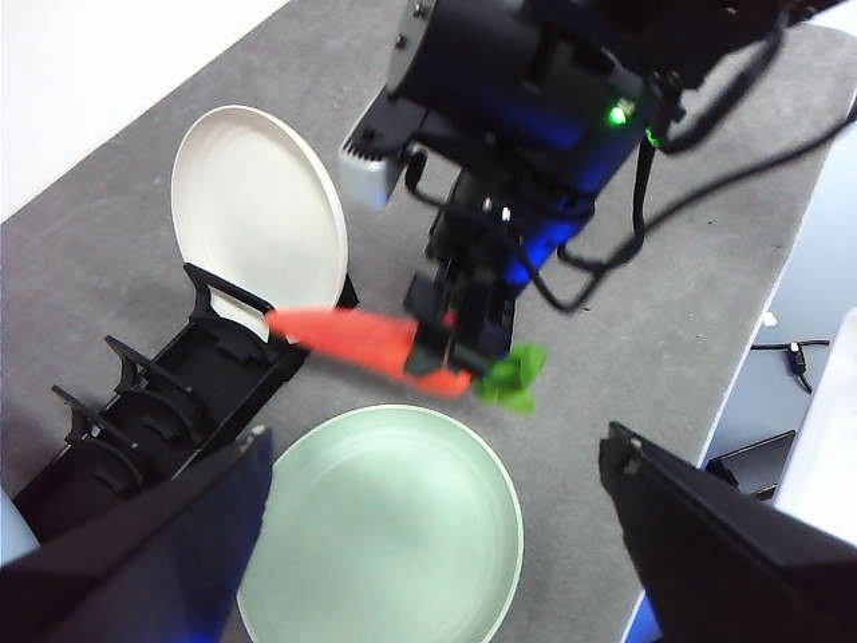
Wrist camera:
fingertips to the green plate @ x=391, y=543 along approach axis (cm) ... 23.7
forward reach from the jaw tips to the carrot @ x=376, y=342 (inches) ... 9.5
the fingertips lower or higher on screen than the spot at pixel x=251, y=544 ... higher
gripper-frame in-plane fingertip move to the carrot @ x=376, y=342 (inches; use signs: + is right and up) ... -1.5, -3.0
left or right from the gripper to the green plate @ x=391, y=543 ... left
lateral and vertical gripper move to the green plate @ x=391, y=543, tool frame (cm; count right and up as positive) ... -3.3, -22.8
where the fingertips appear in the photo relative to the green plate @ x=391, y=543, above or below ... above
